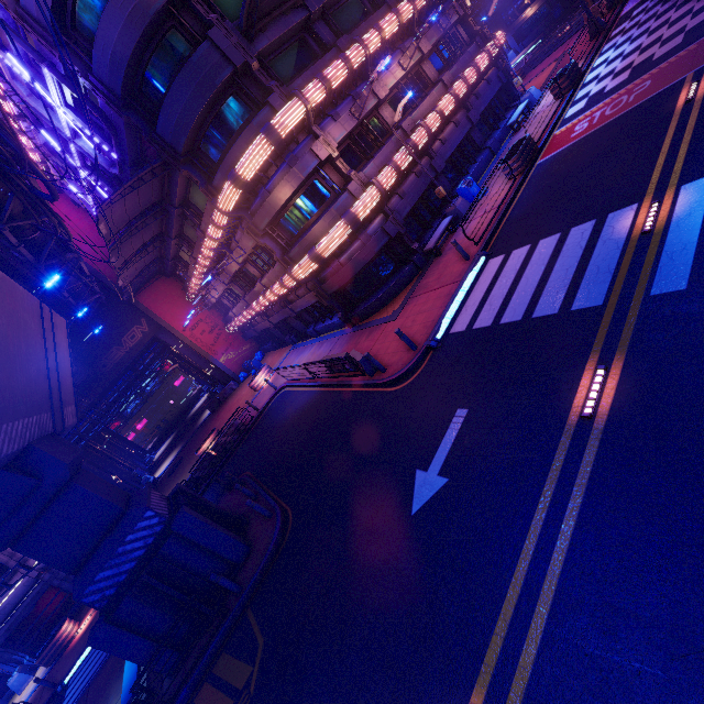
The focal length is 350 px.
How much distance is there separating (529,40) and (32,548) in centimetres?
6280

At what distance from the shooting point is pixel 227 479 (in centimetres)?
1981

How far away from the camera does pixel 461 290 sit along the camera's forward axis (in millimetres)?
13406

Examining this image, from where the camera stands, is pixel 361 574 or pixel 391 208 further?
pixel 391 208

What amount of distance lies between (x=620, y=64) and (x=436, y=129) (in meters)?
8.91

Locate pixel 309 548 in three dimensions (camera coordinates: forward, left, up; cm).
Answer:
(1016, 122, -567)

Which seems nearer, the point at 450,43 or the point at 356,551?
the point at 356,551

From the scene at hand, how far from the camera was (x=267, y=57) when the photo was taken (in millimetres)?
15711

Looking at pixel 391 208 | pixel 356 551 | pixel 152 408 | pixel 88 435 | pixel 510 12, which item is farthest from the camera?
pixel 152 408

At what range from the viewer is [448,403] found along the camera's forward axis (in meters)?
9.85

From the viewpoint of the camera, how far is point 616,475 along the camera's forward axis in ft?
18.3

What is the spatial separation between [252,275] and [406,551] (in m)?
21.3

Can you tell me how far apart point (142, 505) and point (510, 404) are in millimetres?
11690

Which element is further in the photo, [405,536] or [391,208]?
[391,208]

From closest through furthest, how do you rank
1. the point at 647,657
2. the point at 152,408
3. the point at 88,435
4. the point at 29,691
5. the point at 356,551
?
the point at 647,657, the point at 356,551, the point at 29,691, the point at 88,435, the point at 152,408

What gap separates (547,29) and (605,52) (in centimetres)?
3017

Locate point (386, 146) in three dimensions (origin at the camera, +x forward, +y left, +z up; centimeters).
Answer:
(1788, -176, 1042)

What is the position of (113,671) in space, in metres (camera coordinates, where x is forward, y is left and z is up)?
(13.87, 9.38, -12.59)

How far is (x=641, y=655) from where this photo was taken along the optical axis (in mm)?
4160

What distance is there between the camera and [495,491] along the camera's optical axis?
6.98m

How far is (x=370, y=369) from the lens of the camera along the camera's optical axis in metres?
14.0

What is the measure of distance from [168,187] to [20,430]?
14.9 metres

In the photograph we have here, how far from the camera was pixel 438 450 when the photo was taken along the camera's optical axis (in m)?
8.91
